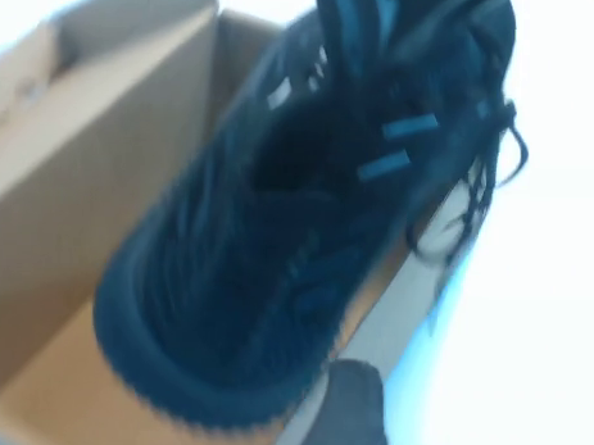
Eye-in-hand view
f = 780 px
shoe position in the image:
(267, 259)
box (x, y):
(62, 194)
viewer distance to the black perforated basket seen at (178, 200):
Not found.
